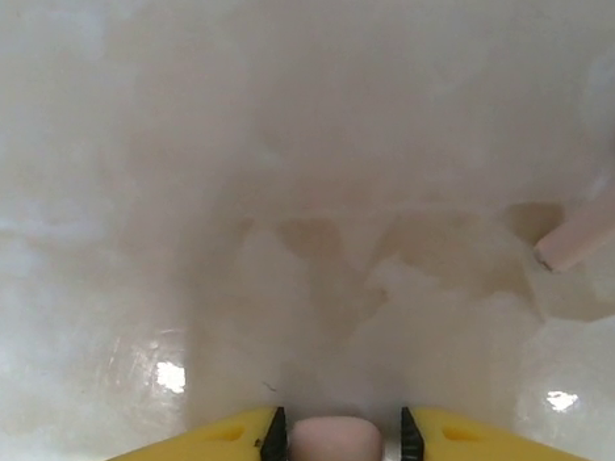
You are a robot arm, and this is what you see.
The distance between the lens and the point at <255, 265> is 3.4 in.
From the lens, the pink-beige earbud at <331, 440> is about 3.4 in away.
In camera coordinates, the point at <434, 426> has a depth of 3.1 in.
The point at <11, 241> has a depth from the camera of 3.5 in.
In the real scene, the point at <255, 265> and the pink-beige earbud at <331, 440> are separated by 1.3 in, point to point.
